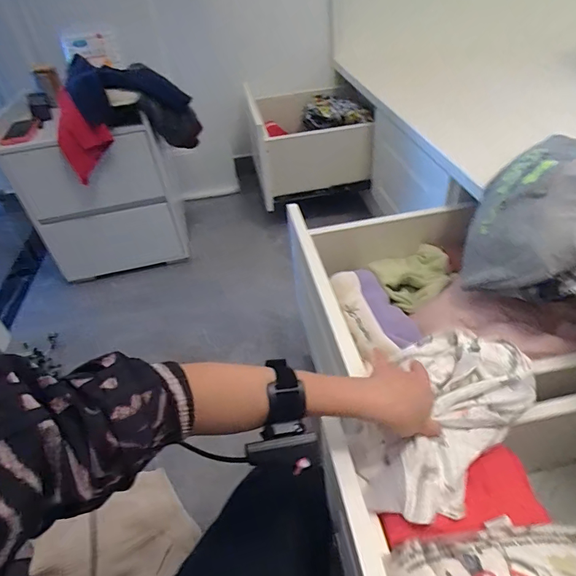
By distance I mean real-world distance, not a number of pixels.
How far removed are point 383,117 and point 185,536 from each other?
1.17m

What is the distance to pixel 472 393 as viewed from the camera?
0.49 meters

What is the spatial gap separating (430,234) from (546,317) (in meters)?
0.33

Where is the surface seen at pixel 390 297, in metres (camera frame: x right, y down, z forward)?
(0.198, 0.018, 0.787)

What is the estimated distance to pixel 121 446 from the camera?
0.29 m

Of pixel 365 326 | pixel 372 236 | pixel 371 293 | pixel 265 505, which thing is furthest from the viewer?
pixel 372 236

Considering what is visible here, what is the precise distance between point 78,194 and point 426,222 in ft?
3.01

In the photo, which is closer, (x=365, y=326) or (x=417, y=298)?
(x=365, y=326)

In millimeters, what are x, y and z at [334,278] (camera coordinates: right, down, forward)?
(93, -19, 804)

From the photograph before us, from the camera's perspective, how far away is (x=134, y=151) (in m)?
1.10

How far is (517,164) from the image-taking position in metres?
0.71

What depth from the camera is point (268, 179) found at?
132.9 centimetres

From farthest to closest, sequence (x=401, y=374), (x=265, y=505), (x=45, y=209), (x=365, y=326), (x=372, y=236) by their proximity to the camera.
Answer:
(x=45, y=209)
(x=372, y=236)
(x=365, y=326)
(x=265, y=505)
(x=401, y=374)

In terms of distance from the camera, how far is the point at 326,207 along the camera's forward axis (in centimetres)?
151.1

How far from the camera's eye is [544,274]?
0.57 m

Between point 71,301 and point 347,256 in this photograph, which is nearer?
point 347,256

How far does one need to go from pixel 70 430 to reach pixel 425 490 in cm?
35.5

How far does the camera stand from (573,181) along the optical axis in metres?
0.62

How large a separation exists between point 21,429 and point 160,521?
625mm

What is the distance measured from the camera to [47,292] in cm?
131.0

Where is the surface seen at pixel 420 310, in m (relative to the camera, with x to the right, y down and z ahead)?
(0.257, 0.043, 0.788)

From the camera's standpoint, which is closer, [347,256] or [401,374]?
[401,374]

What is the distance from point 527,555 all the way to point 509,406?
0.16 meters
